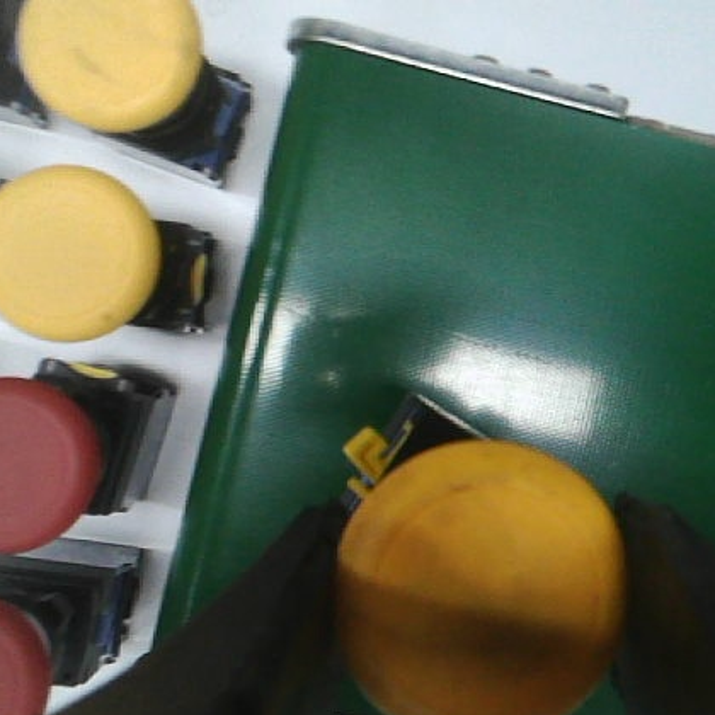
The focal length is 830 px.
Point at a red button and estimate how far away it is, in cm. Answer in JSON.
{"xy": [17, 451], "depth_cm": 17.9}
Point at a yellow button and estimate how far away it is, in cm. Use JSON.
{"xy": [65, 247], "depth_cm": 17.9}
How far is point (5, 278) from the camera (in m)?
0.178
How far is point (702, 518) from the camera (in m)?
0.203
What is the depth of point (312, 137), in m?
0.192
